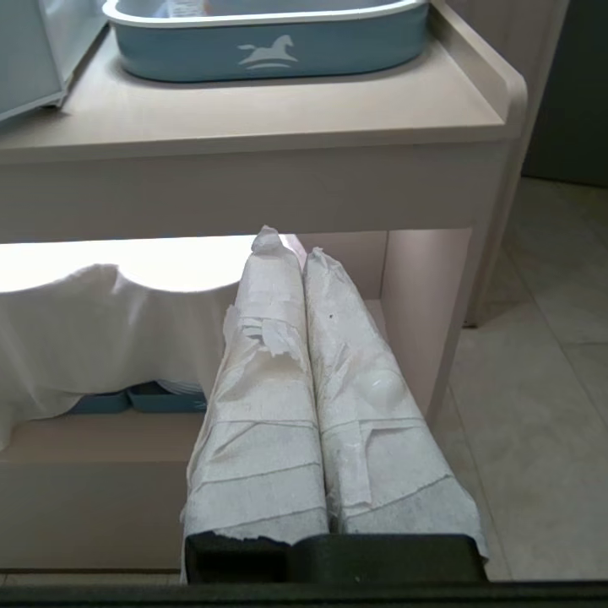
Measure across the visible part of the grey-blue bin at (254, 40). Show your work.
Physical size ≈ 31.4 cm
Edge pixels: (117, 40), (426, 40)
Apparent size = 426 - 117 = 309 px
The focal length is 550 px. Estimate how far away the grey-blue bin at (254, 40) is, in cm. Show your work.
Depth = focal length · physical size / apparent size = 550 · 31.4 / 309 = 55.9 cm
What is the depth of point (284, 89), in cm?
52.7
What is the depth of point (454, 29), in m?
0.540
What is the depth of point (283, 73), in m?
0.545
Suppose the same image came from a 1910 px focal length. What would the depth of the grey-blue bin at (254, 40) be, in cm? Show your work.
Depth = focal length · physical size / apparent size = 1910 · 31.4 / 309 = 194.1 cm
